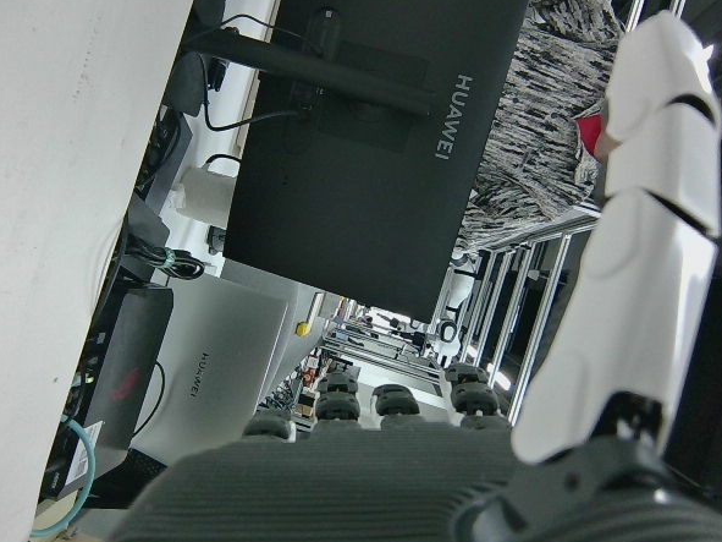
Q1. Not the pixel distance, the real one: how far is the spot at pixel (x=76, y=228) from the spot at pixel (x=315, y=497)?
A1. about 46.8 centimetres

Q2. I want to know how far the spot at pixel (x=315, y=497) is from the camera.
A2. about 8.4 centimetres

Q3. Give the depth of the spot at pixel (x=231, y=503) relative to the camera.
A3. about 8.3 centimetres

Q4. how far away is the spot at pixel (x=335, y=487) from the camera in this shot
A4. about 8.6 centimetres

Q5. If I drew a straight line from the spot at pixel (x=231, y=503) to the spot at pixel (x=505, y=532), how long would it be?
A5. about 3.9 centimetres

